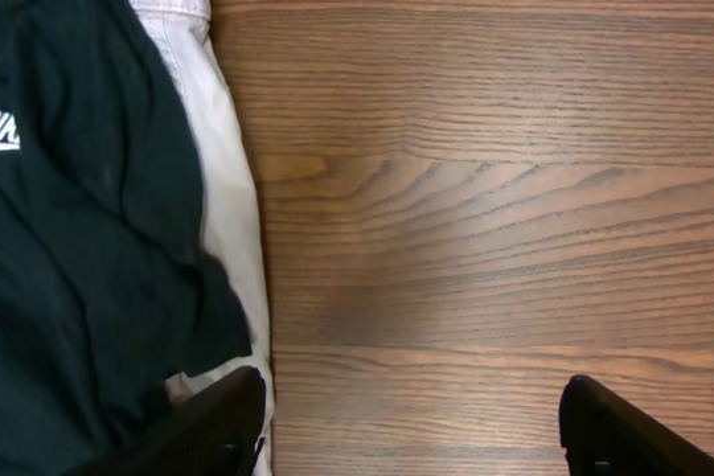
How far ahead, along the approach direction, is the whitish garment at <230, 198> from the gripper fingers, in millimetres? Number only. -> 162
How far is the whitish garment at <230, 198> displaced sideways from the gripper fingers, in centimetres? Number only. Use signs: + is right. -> -10.7
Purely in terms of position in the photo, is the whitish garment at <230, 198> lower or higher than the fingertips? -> higher
